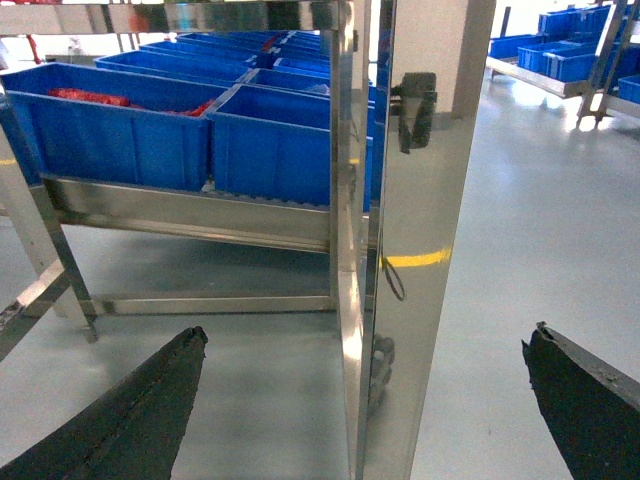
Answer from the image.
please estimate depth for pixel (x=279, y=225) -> 0.878m
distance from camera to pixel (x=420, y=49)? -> 0.149m
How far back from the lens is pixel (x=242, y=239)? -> 0.899m
